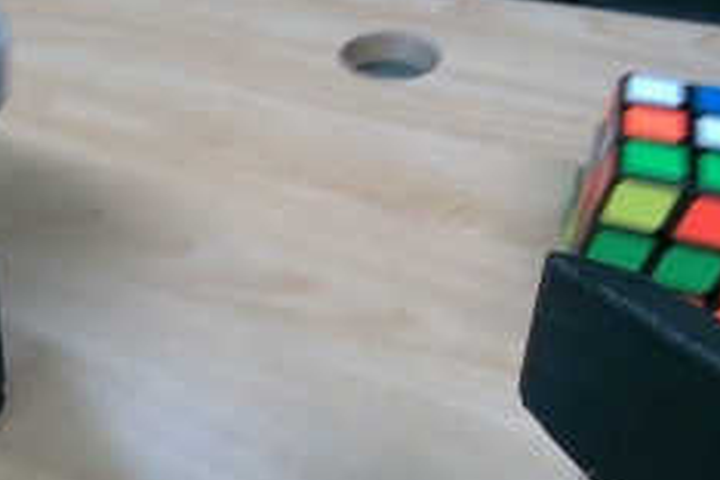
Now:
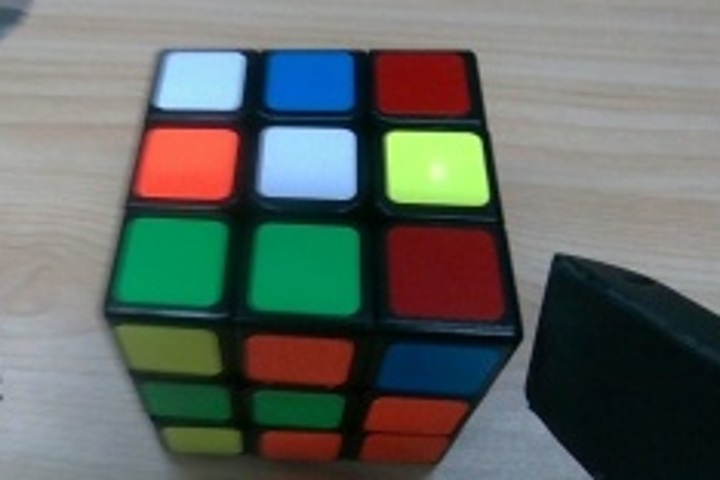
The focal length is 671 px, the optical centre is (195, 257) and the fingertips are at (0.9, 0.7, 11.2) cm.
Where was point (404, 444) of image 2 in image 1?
out of view
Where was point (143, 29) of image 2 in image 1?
[528, 88]
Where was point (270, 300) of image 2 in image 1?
[713, 183]
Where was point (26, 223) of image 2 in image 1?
[453, 178]
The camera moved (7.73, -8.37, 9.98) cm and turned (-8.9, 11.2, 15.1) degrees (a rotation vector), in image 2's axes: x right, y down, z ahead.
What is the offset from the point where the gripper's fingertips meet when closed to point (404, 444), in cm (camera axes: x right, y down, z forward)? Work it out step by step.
Match in image 1: out of view, so can't triangulate
Estimated depth ≈ 11.9 cm
Right of the camera = (x − centre x) × depth ÷ focal length = (404 − 195) × 11.9 ÷ 671 = 3.7 cm
Down from the camera = (y − centre y) × depth ÷ focal length = (444 − 257) × 11.9 ÷ 671 = 3.3 cm
From the fingertips = (right, down, depth) − fingertips = (3.7, 3.3, 11.9) − (0.9, 0.7, 11.2) = (2.8, 2.6, 0.7) cm
Would the fingertips close on that exact spot? no
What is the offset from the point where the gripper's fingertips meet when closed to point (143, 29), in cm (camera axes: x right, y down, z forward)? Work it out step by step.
Match in image 1: (528, 88)
Lens distortion: small
Without the rotation = (528, 88) rotated by (8.9, -11.2, -15.1) degrees = (326, -77)
Shift in x = 326 − 143 = 183 px
Pixels from centre = 326 − 195 = 131 px
Depth = (focal length × move right − pixels from centre × move ahead) ÷ shift = (671 × 7.73 − 131 × 9.98) ÷ 183 = (5186.83 − 1307.38) ÷ 183 = 3879.45 ÷ 183 = 21.2 cm
Right of the camera = (x − centre x) × depth ÷ focal length = (143 − 195) × 21.2 ÷ 671 = -1.6 cm
Down from the camera = (y − centre y) × depth ÷ focal length = (29 − 257) × 21.2 ÷ 671 = -7.2 cm
From the fingertips = (right, down, depth) − fingertips = (-1.6, -7.2, 21.2) − (0.9, 0.7, 11.2) = (-2.5, -7.9, 10.0) cm
Would the fingertips close on that exact spot? no
